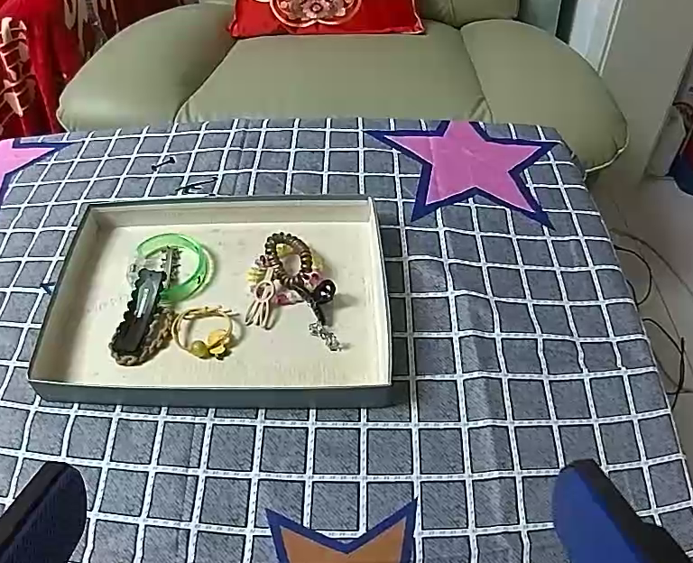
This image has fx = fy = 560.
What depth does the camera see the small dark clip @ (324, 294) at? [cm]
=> ~47.0 centimetres
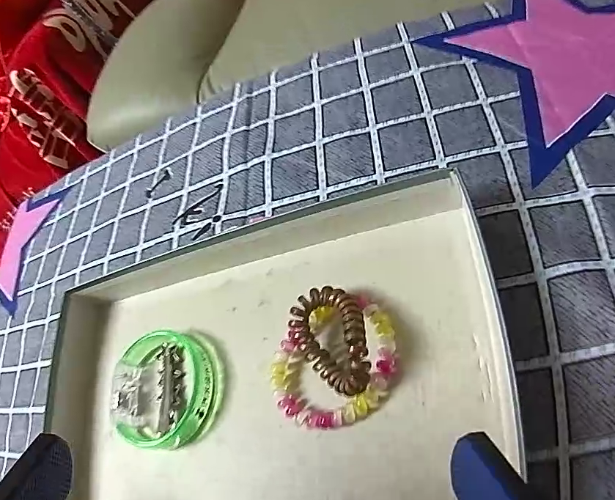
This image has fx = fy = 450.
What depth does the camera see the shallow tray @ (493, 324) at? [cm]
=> ~18.8 centimetres
